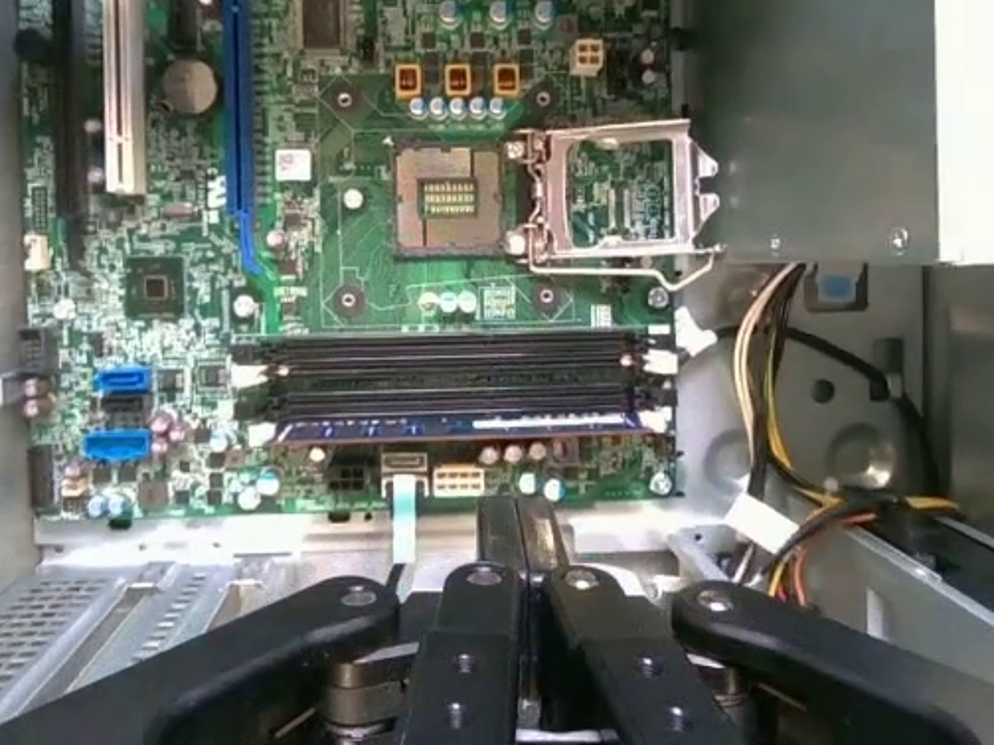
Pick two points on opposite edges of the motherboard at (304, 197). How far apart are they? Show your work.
Physical span ≈ 24.3 cm
Edge pixels: (25, 189), (688, 210)
Apparent span = sqrt((688 - 25)^2 + (210 - 189)^2) = 663 px
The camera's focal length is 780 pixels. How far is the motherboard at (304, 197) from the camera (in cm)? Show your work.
Depth = focal length * physical span / apparent span = 780 * 24.3 / 663 = 28.6 cm
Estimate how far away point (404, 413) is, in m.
0.29
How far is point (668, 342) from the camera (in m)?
0.29
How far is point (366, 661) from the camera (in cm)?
10.2
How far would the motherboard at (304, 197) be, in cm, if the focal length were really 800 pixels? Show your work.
Depth = focal length * physical span / apparent span = 800 * 24.3 / 663 = 29.3 cm
